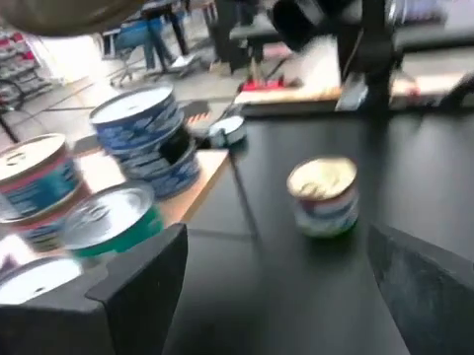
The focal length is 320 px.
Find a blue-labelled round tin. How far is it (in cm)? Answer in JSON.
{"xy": [140, 114], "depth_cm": 28.4}
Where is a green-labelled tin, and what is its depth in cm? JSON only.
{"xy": [114, 221], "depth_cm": 27.0}
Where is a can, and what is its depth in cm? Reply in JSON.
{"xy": [322, 178], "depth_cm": 42.3}
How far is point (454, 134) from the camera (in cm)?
55.6
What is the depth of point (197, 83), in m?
4.10
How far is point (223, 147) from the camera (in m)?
0.72
